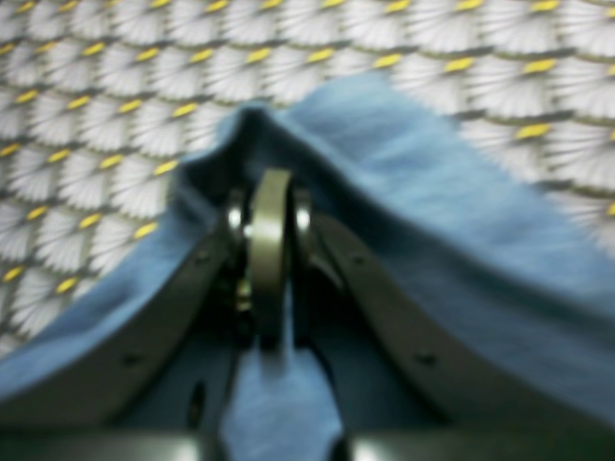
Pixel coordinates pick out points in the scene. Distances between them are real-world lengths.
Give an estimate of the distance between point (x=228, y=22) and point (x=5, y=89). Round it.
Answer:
approximately 12 cm
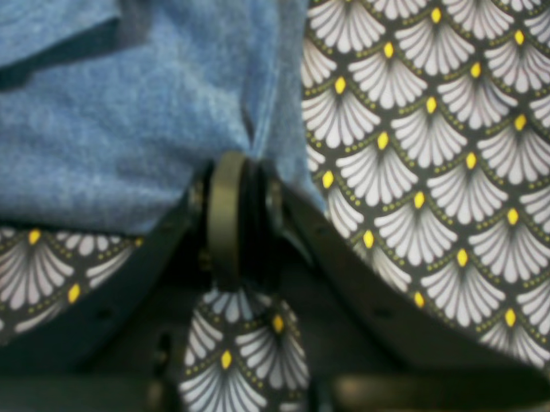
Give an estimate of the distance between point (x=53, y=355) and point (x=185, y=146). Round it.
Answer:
approximately 8 cm
